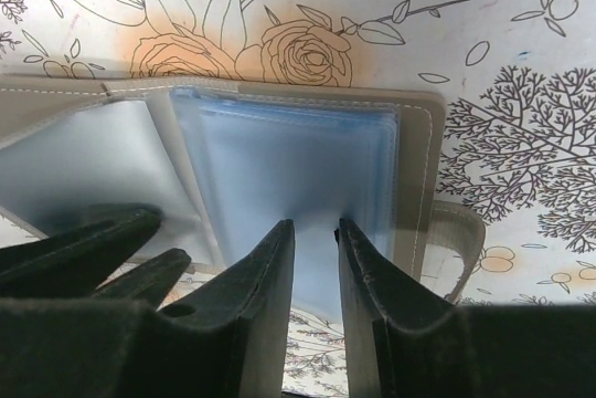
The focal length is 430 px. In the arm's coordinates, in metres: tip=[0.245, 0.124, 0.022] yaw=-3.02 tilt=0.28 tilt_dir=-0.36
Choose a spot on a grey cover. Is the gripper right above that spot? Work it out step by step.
Grey cover: pixel (418, 164)
Where the gripper would land: (320, 215)
Offset right in the image ≈ 0.030 m
Offset up in the image ≈ 0.030 m
Image right, in the arm's axes = (cos(yaw), sin(yaw)) = (cos(-3.02), sin(-3.02)) = (-0.993, -0.121)
Image up, in the arm's axes = (-sin(yaw), cos(yaw)) = (0.121, -0.993)
Move = offset right * image right + offset up * image up = 0.030 * (-0.993, -0.121) + 0.030 * (0.121, -0.993) = (-0.026, -0.033) m
Target = tip + move = (0.245, 0.124) + (-0.026, -0.033) = (0.219, 0.091) m
Distance to move = sqrt((-0.026)^2 + (-0.033)^2) = 0.042 m
Lined up (within 0.02 m)? 0.042 >= 0.02, so no
